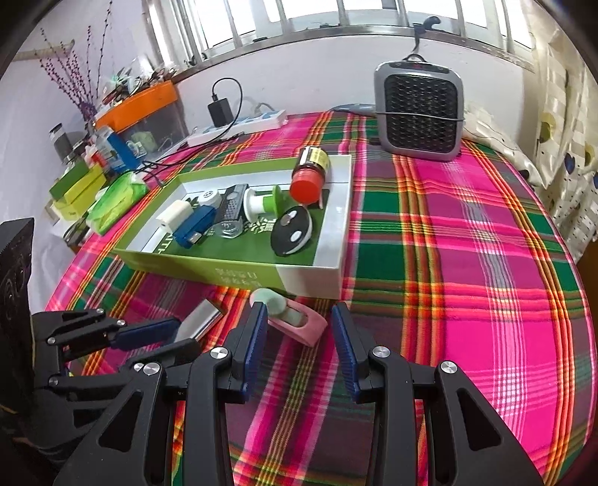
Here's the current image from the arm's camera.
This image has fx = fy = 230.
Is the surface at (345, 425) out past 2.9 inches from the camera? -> Yes.
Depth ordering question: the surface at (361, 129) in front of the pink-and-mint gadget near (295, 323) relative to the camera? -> No.
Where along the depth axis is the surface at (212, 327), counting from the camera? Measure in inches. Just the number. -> 6.1
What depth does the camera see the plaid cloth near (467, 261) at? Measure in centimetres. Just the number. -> 14.7
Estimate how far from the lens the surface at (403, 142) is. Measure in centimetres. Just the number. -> 24.6
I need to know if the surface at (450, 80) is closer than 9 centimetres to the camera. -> No.
